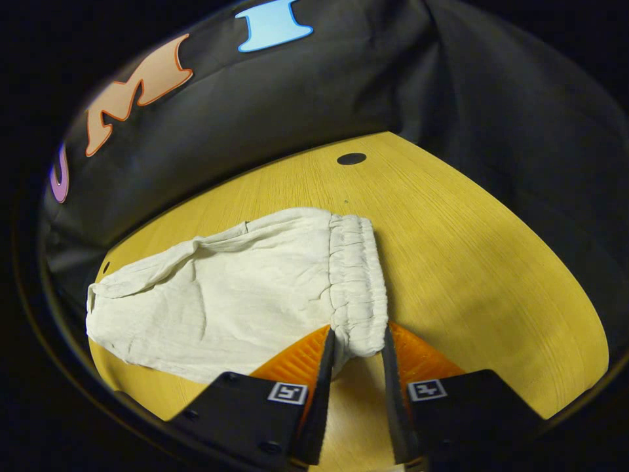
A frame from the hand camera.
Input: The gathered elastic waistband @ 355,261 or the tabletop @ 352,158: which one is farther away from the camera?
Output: The tabletop.
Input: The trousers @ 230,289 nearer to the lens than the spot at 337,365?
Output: No.
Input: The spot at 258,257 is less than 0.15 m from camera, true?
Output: No.
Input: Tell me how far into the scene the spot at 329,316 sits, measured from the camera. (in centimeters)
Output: Around 13.4 cm.
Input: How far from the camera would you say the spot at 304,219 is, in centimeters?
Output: Around 20.6 cm.
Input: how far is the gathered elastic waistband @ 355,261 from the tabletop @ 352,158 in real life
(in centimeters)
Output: Around 26.4 cm.
